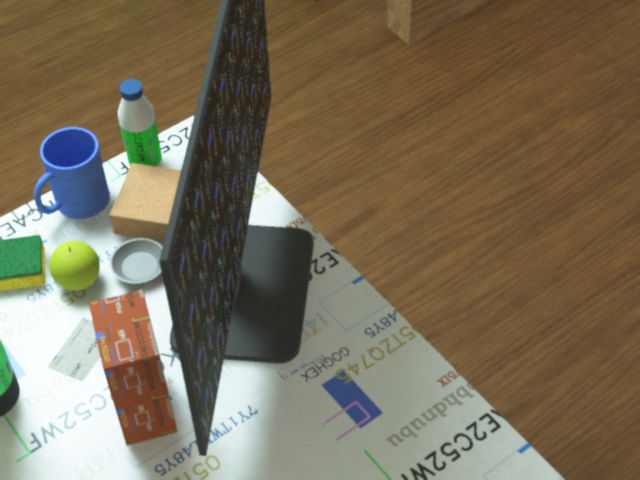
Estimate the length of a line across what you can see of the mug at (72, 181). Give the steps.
Actual span ≈ 12.8 cm
Endpoints: (72, 127), (72, 218)
Apparent span = 218 − 127 = 91 px
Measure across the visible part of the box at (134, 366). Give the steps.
Actual span ≈ 6.2 cm
Endpoints: (105, 374), (160, 360)
Apparent span = √((160 − 105)² + (374 − 360)²) = 57 px
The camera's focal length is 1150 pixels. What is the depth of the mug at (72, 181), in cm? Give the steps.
Distance from the camera = focal length × actual span / apparent span = 1150 × 12.8 / 91 = 161.8 cm
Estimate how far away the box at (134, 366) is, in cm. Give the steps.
Distance from the camera = focal length × actual span / apparent span = 1150 × 6.2 / 57 = 125.1 cm
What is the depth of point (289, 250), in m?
1.570
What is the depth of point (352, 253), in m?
2.378
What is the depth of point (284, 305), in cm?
151.2
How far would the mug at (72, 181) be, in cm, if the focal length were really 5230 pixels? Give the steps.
Distance from the camera = focal length × actual span / apparent span = 5230 × 12.8 / 91 = 735.6 cm
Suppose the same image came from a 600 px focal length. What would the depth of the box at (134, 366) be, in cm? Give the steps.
Distance from the camera = focal length × actual span / apparent span = 600 × 6.2 / 57 = 65.3 cm
